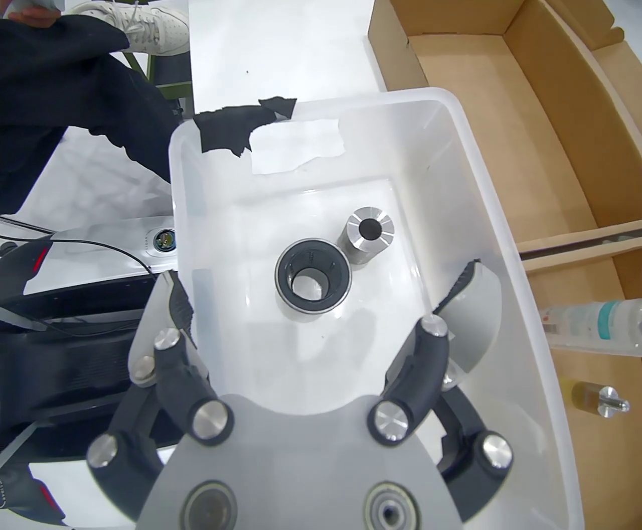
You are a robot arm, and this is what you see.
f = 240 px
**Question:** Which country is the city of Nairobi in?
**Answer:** Kenya

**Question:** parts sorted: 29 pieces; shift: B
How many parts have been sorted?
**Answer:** 29 pieces

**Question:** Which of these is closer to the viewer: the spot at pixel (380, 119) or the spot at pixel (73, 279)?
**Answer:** The spot at pixel (380, 119).

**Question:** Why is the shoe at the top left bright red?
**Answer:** It isn't red; the shoe is white.

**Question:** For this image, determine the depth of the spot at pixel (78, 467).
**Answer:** 0.359 metres.

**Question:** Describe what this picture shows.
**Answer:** A gripper reaches over a white plastic bin holding two round metal parts, with an open cardboard box to the right and a person's leg and white shoe at the upper left.

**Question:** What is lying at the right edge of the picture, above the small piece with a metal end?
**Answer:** It is a clear plastic bottle with a teal band around it.

